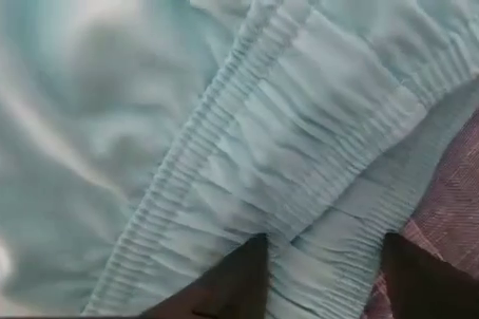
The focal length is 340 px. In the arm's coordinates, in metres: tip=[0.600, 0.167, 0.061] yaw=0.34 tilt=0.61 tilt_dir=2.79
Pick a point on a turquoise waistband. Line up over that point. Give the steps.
Turquoise waistband: pixel (322, 316)
Spot straight below the gripper: (325, 249)
Offset right in the image ≈ 0.001 m
Offset up in the image ≈ -0.021 m
Image right, in the arm's axes = (cos(yaw), sin(yaw)) = (cos(0.34), sin(0.34)) = (0.943, 0.333)
Image up, in the arm's axes = (-sin(yaw), cos(yaw)) = (-0.333, 0.943)
Move = offset right · image right + offset up · image up = 0.001 · (0.943, 0.333) + (-0.021) · (-0.333, 0.943) = (0.008, -0.019) m
Goal = tip + move = (0.600, 0.167) + (0.008, -0.019) = (0.608, 0.148) m
Distance to move = √(0.008² + (-0.019)²) = 0.021 m
Already lined up (within 0.02 m)? 0.021 ≥ 0.02, so no
